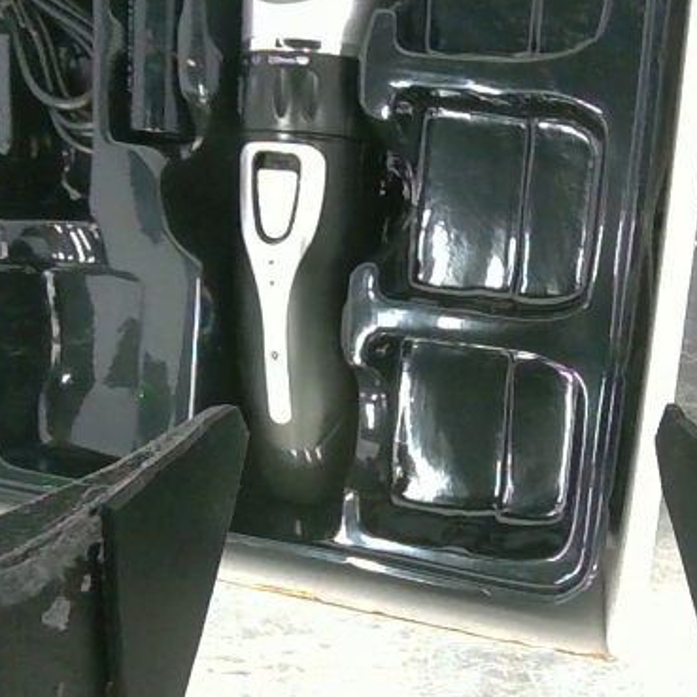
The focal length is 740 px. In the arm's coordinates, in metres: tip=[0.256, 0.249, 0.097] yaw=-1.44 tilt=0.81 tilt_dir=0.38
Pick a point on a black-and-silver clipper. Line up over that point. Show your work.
Black-and-silver clipper: pixel (299, 244)
Going straight down, the gripper lands at: (490, 388)
Error right in the picture ≈ -0.049 m
Error up in the picture ≈ 0.037 m
Picture right, in the arm's axes = (cos(yaw), sin(yaw)) = (cos(-1.44), sin(-1.44)) = (0.130, -0.991)
Picture up, in the arm's axes = (-sin(yaw), cos(yaw)) = (0.991, 0.130)
Move = error right * picture right + error up * picture up = -0.049 * (0.130, -0.991) + 0.037 * (0.991, 0.130) = (0.030, 0.053) m
Target = tip + move = (0.256, 0.249) + (0.030, 0.053) = (0.286, 0.302) m
Length of the move = sqrt(0.030^2 + 0.053^2) = 0.061 m
Already lined up (within 0.02 m)? 0.061 >= 0.02, so no
